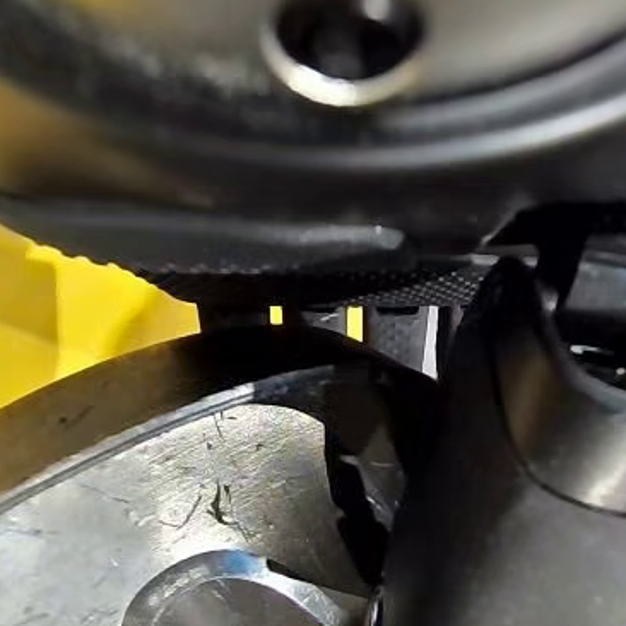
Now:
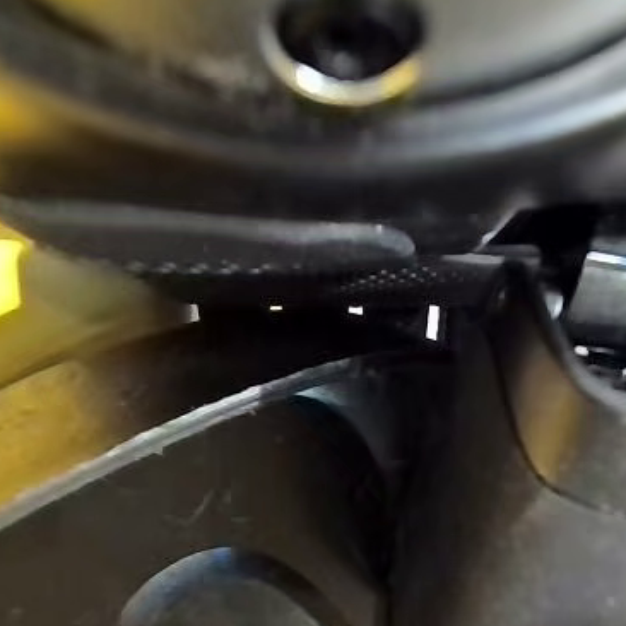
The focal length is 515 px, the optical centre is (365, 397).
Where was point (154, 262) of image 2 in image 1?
on the gripper
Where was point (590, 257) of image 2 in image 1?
moved
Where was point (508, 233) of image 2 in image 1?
on the gripper
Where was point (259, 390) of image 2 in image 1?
moved
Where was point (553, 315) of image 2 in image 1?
on the gripper
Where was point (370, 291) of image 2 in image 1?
on the gripper
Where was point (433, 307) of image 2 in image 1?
on the gripper
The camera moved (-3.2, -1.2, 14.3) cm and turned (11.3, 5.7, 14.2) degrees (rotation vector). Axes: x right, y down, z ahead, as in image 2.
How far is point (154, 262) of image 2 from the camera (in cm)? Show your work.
Match in image 1: it moves with the camera, so can't triangulate
Depth: about 6.3 cm
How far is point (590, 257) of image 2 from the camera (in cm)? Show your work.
Match in image 1: it moved, so can't triangulate
Depth: about 5.8 cm
